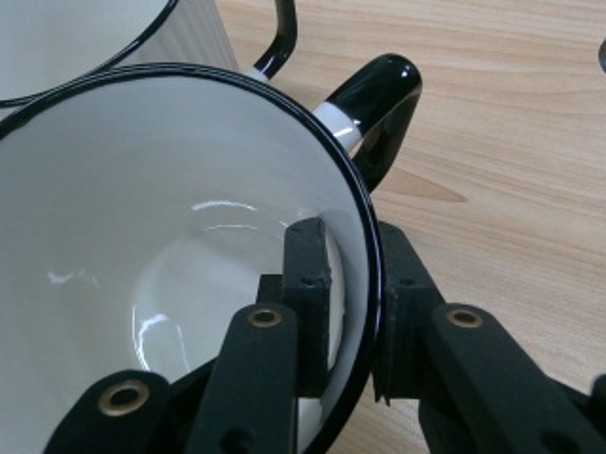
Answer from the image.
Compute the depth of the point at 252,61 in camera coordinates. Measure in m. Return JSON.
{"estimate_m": 0.236}

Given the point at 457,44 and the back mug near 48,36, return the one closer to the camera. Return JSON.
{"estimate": "back mug near 48,36"}

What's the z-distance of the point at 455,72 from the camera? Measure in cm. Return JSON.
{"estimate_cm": 20.8}

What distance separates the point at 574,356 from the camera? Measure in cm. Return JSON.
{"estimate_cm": 14.5}

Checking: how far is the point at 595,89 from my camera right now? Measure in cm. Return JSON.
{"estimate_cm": 19.1}

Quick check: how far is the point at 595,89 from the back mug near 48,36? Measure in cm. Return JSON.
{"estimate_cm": 23.6}

